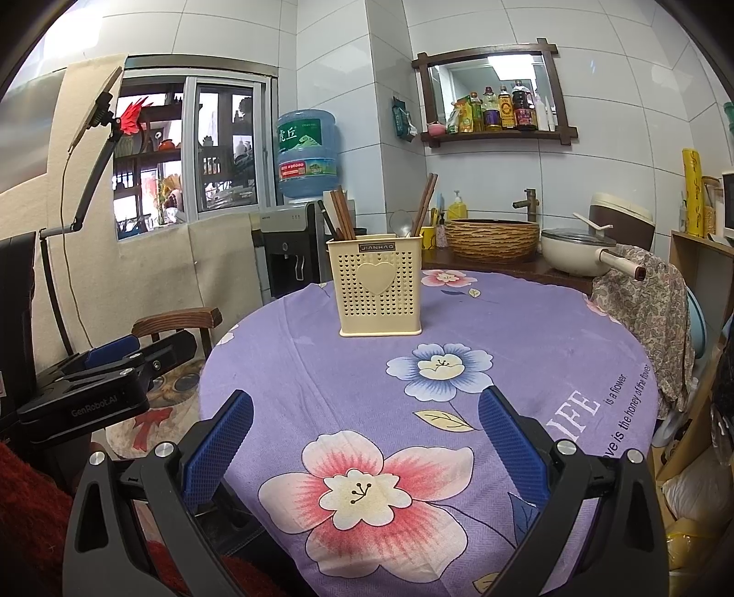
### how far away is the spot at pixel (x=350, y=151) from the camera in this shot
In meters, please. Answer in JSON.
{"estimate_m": 1.092}

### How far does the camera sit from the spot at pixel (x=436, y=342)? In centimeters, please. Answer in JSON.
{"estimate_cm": 41.5}

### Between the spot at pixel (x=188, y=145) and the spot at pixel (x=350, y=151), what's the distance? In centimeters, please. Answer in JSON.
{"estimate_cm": 70.6}

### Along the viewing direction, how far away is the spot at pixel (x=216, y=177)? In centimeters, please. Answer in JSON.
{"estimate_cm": 106.8}

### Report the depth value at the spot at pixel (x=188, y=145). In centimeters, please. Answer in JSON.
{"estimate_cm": 83.7}

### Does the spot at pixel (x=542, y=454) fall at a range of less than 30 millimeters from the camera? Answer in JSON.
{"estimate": false}

